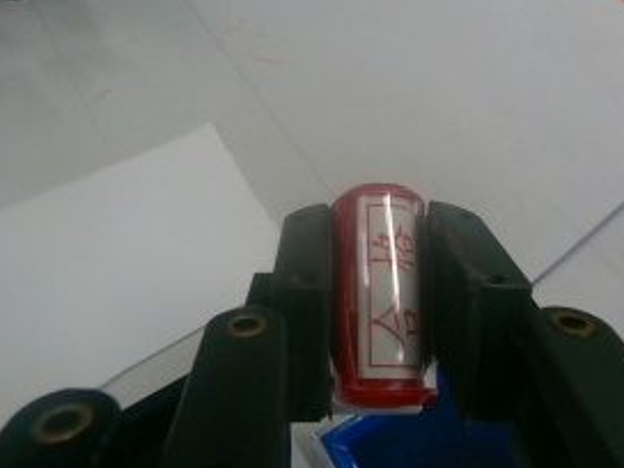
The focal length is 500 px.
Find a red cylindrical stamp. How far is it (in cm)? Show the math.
Position in the image: (379, 359)
Edges: (372, 184), (386, 406)
Span in the image = sqrt((386 - 372)^2 + (406 - 184)^2) = 222 px
Actual span: about 4.1 cm
Depth = focal length * actual span / span in the image = 500 * 4.1 / 222 = 9.2 cm
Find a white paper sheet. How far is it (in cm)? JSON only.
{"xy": [104, 267], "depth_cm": 23.4}
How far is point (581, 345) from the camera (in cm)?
6.6
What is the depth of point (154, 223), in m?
0.249
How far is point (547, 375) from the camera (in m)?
0.064
